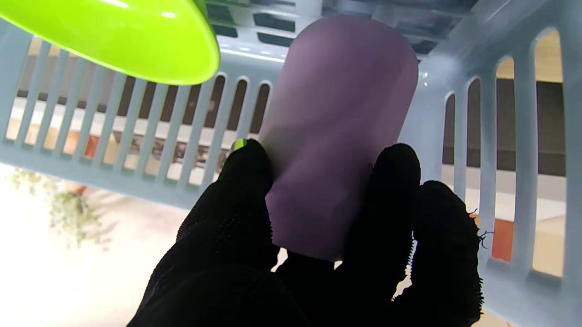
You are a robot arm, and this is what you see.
Could you estimate how far pixel (246, 179) is from the camera, in m? Number only. Answer: 0.091
Find the purple cup and give the pixel. Answer: (338, 123)
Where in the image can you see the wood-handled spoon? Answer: wood-handled spoon not visible
